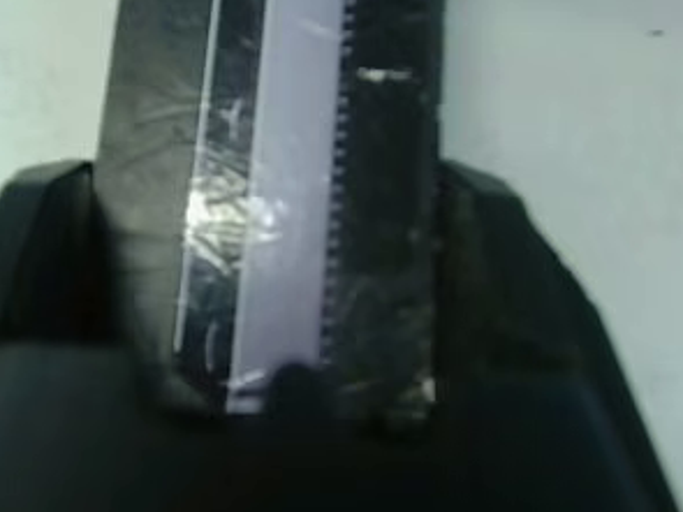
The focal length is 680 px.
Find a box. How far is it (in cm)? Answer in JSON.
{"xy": [274, 82], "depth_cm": 9.9}
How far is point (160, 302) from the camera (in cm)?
9.4
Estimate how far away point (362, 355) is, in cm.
9.0
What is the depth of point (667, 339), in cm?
12.9
